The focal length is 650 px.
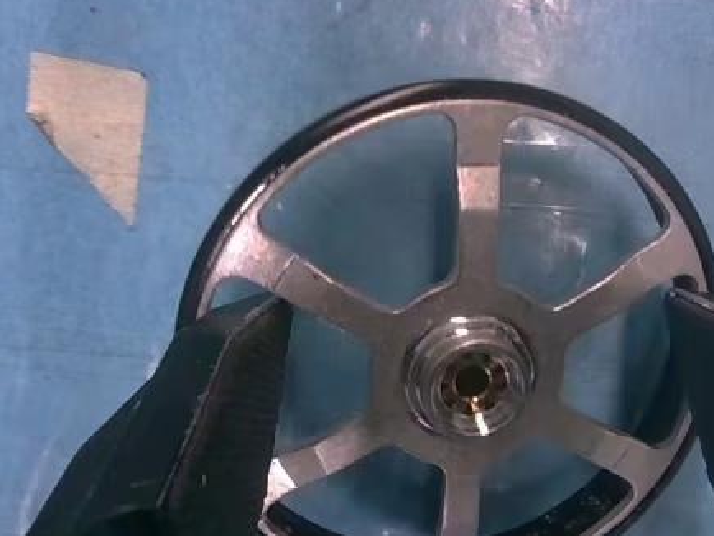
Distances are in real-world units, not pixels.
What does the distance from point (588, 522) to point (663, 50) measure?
0.279 ft

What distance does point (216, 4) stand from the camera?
125 millimetres

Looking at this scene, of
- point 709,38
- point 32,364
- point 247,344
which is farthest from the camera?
point 32,364

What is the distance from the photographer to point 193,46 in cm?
12.6

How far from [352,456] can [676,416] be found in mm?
53

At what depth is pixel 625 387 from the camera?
115 mm

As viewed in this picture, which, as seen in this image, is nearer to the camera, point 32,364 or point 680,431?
point 680,431

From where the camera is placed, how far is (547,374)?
0.306ft

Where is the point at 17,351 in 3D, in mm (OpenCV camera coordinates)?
(-68, 17, 135)

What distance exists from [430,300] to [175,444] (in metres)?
0.04

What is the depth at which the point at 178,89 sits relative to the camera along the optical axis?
12.6 centimetres

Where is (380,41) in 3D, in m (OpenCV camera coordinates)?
(0.005, -0.043, 0.122)

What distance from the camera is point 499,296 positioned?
0.09 meters

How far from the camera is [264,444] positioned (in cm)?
8.7

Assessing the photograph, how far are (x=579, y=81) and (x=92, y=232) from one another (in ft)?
0.32

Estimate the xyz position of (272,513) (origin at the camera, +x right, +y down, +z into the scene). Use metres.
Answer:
(-0.014, 0.041, 0.109)

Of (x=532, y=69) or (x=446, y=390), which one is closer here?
(x=446, y=390)

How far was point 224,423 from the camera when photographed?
74 millimetres

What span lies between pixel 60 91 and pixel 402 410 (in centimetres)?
9.1

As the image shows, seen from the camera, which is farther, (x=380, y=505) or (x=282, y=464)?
(x=380, y=505)

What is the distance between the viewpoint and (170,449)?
66 mm

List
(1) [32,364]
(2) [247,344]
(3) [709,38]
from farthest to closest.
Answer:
(1) [32,364], (3) [709,38], (2) [247,344]
